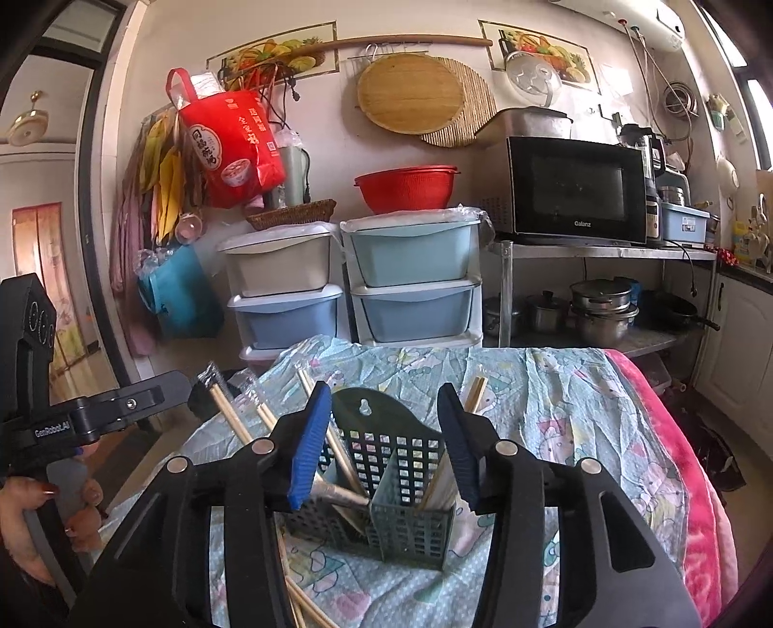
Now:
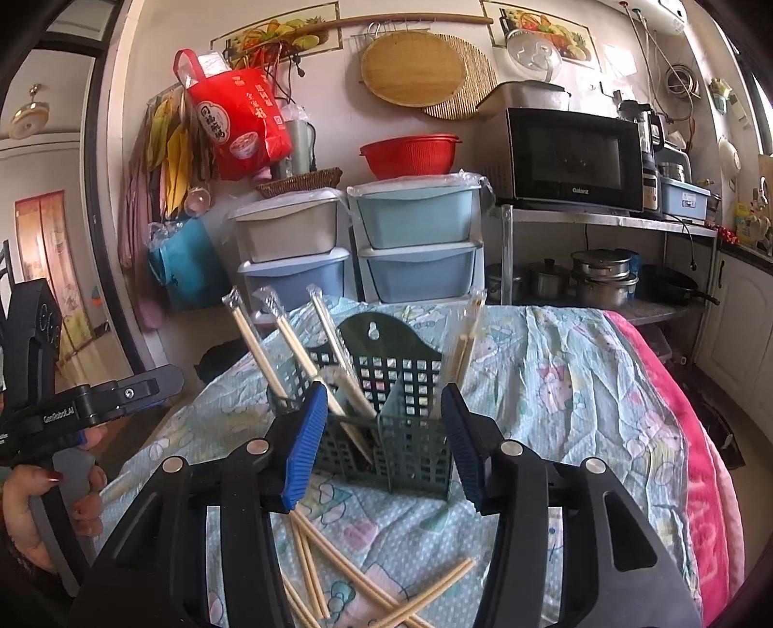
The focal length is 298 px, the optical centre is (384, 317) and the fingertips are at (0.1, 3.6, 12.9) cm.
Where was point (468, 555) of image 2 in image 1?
[462, 624]
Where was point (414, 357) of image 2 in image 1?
[409, 434]
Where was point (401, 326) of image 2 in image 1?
[394, 402]
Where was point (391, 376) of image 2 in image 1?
[384, 451]
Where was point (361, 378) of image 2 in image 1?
[352, 451]
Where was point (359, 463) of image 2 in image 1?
[350, 535]
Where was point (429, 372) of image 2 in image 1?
[425, 449]
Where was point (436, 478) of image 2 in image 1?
[431, 549]
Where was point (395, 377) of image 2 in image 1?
[389, 452]
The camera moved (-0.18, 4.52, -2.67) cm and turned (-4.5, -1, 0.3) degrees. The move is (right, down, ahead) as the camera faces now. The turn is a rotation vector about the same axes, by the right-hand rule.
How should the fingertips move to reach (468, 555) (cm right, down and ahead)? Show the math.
In image 1: (462, 624)
Lens distortion: too large to triangulate
Depth by eye ≈ 18.5 cm
Right of the camera ≈ 7.2 cm
Down from the camera ≈ 20.2 cm
From the fingertips = (right, down, depth) - fingertips = (7.2, 20.2, 18.5) - (0.1, 3.6, 12.9) = (7.1, 16.6, 5.6) cm
Would closing now pinch that exact spot? no
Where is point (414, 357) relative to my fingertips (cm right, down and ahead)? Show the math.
In image 1: (409, 434)
Lens distortion: too large to triangulate
Depth by eye ≈ 27.9 cm
Right of the camera = (x - centre x) * depth / focal length = (414 - 384) * 27.9 / 298 = 2.8 cm
Down from the camera = (y - centre y) * depth / focal length = (357 - 317) * 27.9 / 298 = 3.7 cm
From the fingertips = (right, down, depth) - fingertips = (2.8, 3.7, 27.9) - (0.1, 3.6, 12.9) = (2.7, 0.1, 15.0) cm
Would closing now pinch that exact spot? no
